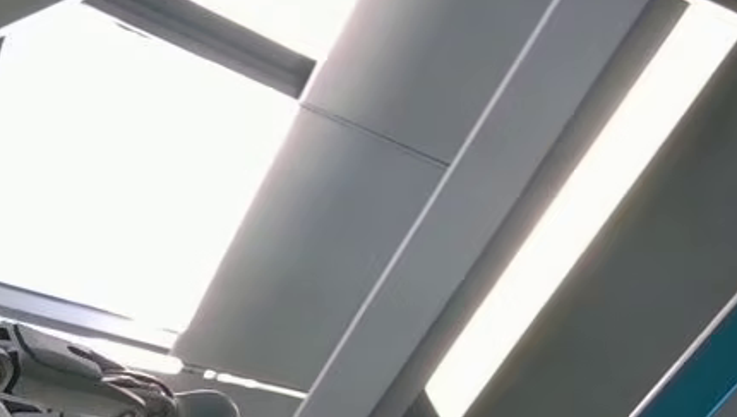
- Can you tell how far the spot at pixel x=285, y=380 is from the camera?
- 2502 millimeters.
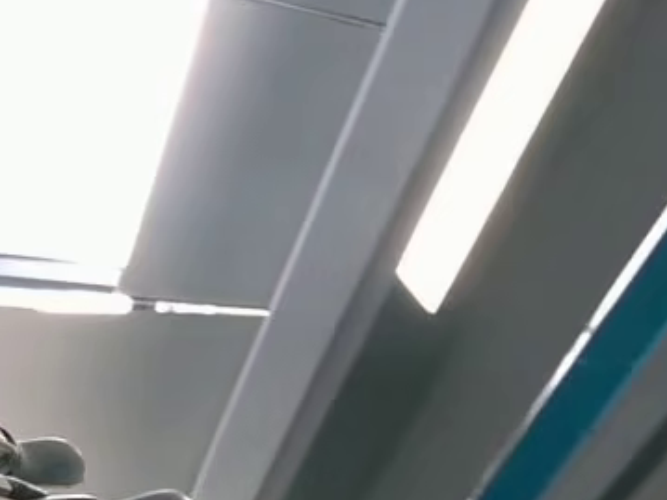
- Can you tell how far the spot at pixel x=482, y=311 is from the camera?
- 2424 millimeters.
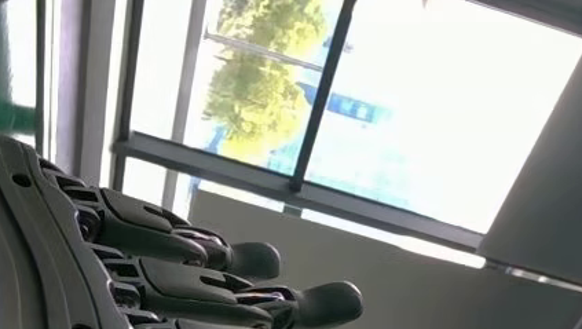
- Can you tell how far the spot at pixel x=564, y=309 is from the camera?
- 2323 millimeters.
